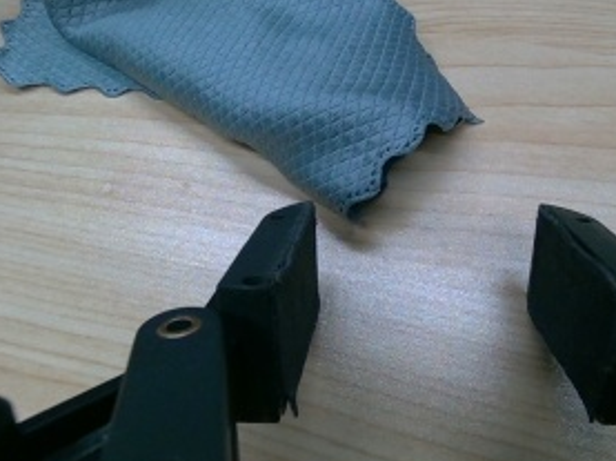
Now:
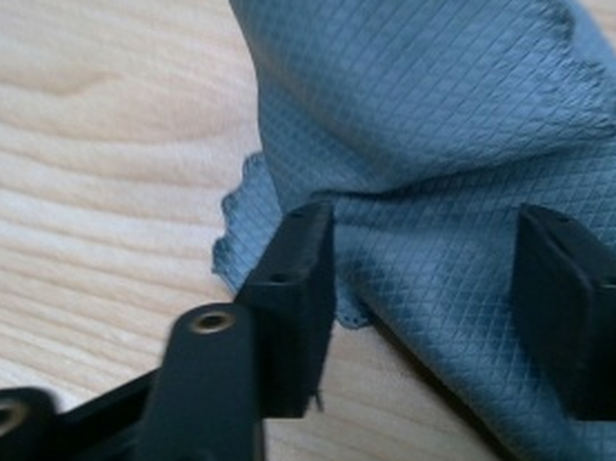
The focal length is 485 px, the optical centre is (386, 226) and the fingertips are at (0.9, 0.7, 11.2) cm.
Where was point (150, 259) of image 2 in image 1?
out of view
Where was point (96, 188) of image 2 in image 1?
out of view
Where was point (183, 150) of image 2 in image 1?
out of view
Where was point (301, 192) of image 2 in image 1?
out of view
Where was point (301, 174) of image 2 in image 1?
out of view
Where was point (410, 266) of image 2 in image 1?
[151, 29]
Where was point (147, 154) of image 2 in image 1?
out of view
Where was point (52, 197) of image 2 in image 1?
out of view
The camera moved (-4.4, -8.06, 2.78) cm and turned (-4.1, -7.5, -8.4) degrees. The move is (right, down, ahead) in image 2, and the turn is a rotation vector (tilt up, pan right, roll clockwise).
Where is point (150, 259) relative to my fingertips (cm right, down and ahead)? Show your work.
In image 1: out of view, so can't triangulate
Depth ≈ 12.6 cm
Right of the camera = (x − centre x) × depth ÷ focal length = (150 − 386) × 12.6 ÷ 485 = -6.1 cm
Down from the camera = (y − centre y) × depth ÷ focal length = (259 − 226) × 12.6 ÷ 485 = 0.9 cm
From the fingertips = (right, down, depth) − fingertips = (-6.1, 0.9, 12.6) − (0.9, 0.7, 11.2) = (-7.0, 0.2, 1.4) cm
Would closing now pinch that exact spot? no
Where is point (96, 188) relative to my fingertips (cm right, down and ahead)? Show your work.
In image 1: out of view, so can't triangulate
Depth ≈ 13.7 cm
Right of the camera = (x − centre x) × depth ÷ focal length = (96 − 386) × 13.7 ÷ 485 = -8.2 cm
Down from the camera = (y − centre y) × depth ÷ focal length = (188 − 226) × 13.7 ÷ 485 = -1.1 cm
From the fingertips = (right, down, depth) − fingertips = (-8.2, -1.1, 13.7) − (0.9, 0.7, 11.2) = (-9.1, -1.8, 2.5) cm
Would closing now pinch that exact spot? no
